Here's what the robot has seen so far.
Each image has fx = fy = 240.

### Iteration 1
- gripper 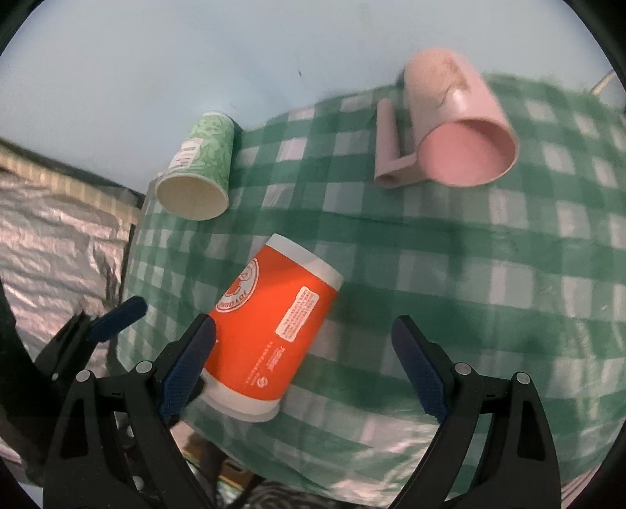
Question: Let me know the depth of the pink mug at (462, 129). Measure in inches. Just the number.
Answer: 6

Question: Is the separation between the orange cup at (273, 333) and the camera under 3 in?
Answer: no

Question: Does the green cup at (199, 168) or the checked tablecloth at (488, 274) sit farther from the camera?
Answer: green cup


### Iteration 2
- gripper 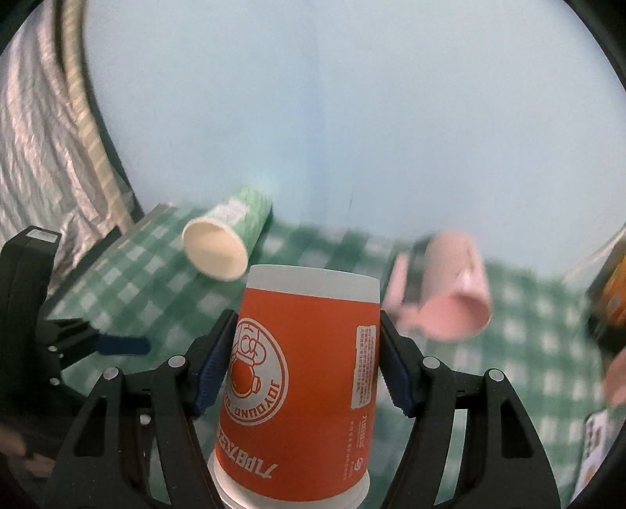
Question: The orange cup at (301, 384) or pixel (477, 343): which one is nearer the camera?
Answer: orange cup at (301, 384)

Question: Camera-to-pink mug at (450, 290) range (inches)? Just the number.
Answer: 7

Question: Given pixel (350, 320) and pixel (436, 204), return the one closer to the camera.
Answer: pixel (350, 320)

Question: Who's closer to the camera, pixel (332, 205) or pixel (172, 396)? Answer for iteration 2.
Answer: pixel (172, 396)

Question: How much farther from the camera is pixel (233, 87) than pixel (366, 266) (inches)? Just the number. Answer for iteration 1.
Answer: 2

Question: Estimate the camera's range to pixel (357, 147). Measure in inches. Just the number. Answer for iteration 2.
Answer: 10

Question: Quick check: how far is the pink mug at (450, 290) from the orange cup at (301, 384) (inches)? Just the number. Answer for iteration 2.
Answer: 6

